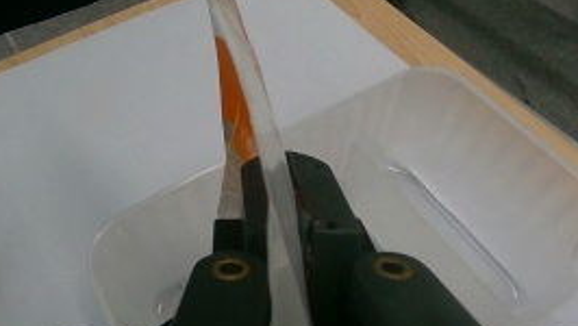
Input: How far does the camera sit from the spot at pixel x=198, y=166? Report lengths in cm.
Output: 35.3
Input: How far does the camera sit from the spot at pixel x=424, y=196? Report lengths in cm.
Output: 34.0
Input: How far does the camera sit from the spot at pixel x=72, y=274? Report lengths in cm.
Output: 29.9
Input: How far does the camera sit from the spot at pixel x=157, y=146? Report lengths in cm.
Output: 36.0
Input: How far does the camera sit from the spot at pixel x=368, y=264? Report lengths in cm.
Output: 7.4
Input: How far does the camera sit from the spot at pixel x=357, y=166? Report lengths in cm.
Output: 31.6
